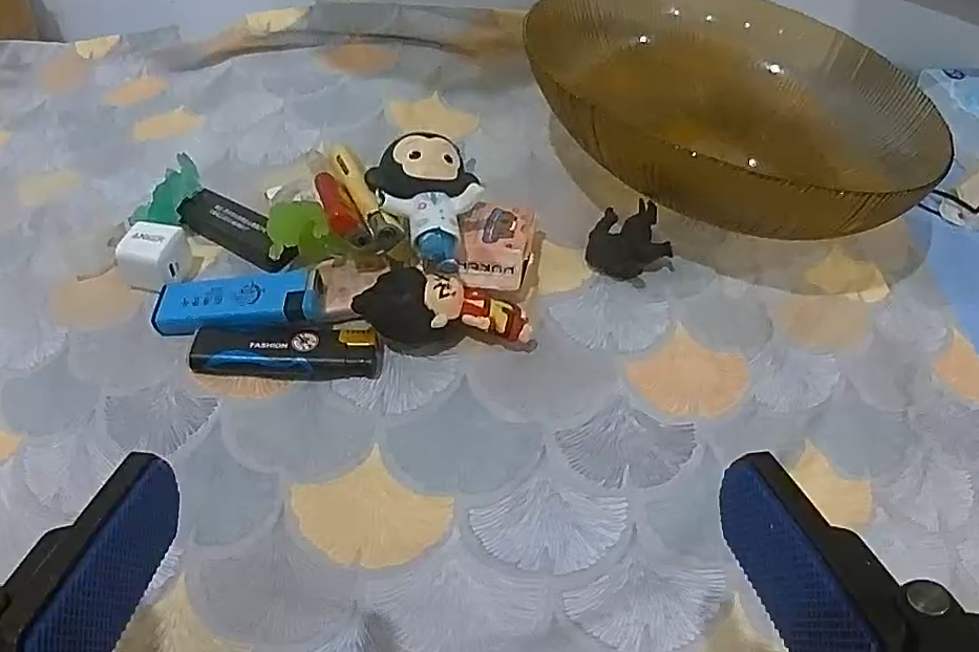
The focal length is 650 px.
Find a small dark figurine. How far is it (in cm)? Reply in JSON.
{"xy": [630, 246], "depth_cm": 29.4}
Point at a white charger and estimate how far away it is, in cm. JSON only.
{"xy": [152, 252], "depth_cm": 30.4}
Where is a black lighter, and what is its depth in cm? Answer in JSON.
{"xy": [286, 351], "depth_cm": 27.2}
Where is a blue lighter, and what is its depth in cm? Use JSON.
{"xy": [234, 304], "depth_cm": 28.3}
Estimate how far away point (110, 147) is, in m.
0.440
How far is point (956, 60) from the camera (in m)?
0.455
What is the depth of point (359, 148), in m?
0.387
